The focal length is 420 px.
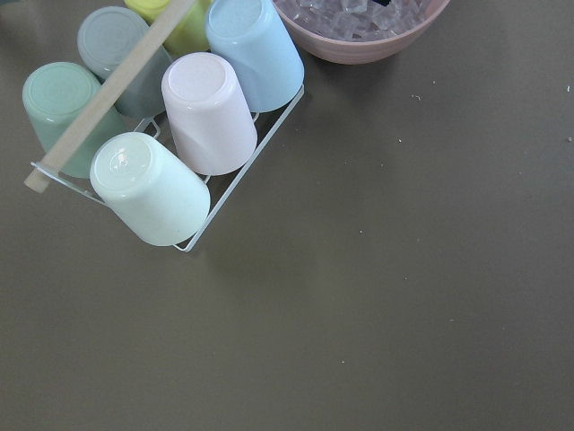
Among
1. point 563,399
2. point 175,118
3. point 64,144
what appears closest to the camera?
point 64,144

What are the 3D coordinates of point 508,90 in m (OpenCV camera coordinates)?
(0.249, -0.144, 0.470)

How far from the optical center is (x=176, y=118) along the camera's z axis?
0.330 m

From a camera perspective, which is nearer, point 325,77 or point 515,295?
point 515,295

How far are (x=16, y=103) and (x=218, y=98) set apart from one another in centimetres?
34.2

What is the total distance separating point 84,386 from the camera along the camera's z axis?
1.444ft

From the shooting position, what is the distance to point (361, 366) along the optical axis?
0.425 m

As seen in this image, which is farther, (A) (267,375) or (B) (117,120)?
(A) (267,375)

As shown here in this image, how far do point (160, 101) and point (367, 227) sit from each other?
24.6 centimetres

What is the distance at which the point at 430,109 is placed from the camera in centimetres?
47.2

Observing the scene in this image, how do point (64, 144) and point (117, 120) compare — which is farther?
point (117, 120)

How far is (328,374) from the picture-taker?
42.6 cm

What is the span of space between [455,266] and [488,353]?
9.1 centimetres

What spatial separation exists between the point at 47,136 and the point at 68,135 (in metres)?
0.050

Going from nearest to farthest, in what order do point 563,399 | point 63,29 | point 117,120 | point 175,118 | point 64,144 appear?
1. point 64,144
2. point 175,118
3. point 117,120
4. point 563,399
5. point 63,29

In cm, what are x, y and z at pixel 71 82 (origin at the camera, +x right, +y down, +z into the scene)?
(-17.0, -10.7, 32.8)

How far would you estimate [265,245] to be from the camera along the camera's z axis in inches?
17.94

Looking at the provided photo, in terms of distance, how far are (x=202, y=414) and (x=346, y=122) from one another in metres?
0.350

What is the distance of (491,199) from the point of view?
44.8cm

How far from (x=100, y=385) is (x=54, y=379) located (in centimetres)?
5.2

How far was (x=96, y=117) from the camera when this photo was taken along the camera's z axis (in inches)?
12.21

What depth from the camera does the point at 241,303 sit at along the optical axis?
0.445m

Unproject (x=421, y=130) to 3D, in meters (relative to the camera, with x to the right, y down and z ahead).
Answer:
(0.151, -0.098, 0.468)
